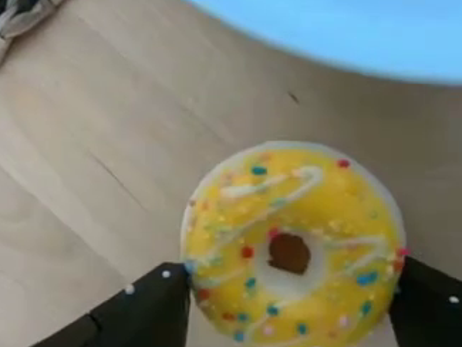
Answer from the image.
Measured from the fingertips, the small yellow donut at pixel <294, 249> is 1.6 centimeters away.
